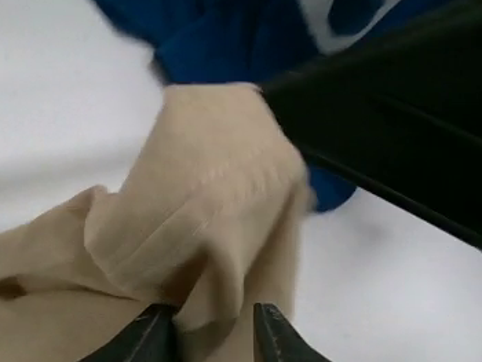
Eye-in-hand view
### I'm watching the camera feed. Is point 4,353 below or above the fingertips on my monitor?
below

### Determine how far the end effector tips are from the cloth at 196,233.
approximately 3.2cm

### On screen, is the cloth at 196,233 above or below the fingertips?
above

